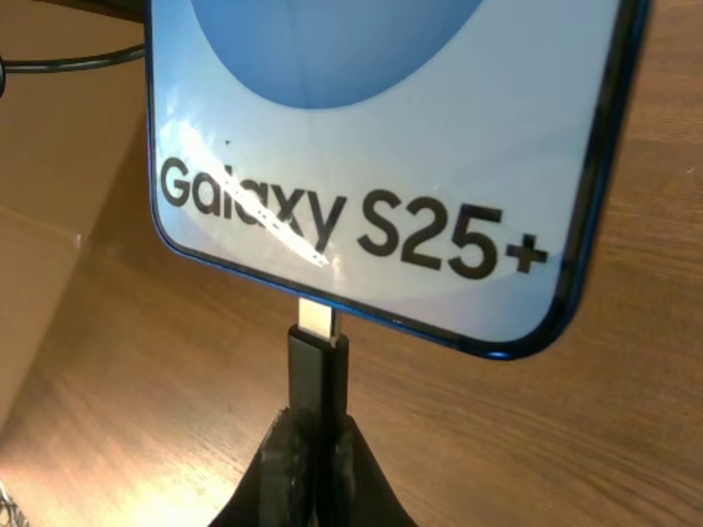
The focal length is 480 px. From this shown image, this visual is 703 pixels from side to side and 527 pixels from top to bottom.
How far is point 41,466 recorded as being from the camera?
657 mm

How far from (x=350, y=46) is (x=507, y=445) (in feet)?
1.221

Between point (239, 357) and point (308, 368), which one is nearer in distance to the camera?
point (308, 368)

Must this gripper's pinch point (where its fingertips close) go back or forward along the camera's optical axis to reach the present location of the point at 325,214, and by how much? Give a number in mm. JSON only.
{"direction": "back", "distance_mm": 24}

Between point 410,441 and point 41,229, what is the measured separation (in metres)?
0.707

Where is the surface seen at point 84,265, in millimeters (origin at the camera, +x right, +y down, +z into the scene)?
(-444, 4, 760)

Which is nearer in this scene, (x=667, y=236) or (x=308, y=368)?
(x=308, y=368)

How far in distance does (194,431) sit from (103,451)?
0.551 ft

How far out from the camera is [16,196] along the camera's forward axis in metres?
0.728

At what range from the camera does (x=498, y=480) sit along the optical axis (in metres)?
0.368

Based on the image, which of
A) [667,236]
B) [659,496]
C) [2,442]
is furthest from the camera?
[2,442]

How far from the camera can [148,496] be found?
21.15 inches

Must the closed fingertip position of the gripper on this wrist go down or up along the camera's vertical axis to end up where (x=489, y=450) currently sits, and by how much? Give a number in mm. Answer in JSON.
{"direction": "down", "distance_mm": 111}

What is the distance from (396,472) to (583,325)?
19.4cm

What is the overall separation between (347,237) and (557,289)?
0.029 m

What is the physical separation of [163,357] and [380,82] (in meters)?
0.605

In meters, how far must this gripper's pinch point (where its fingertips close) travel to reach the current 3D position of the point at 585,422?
0.322

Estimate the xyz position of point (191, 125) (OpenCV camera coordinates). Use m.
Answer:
(-0.028, -0.024, 0.082)

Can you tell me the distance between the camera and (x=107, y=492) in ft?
1.885

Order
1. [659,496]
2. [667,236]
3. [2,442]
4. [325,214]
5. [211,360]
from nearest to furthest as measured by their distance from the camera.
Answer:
[325,214]
[659,496]
[667,236]
[211,360]
[2,442]

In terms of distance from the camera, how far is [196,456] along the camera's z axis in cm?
52.0

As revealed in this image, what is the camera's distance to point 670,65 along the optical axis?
0.399m

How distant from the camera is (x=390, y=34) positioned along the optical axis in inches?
2.38

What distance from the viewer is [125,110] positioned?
2.662ft

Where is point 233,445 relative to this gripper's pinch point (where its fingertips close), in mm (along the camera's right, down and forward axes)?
(-121, 160, 405)

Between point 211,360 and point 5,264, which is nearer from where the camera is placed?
point 211,360

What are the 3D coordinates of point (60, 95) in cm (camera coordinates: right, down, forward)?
(-47.0, -27.1, 73.4)
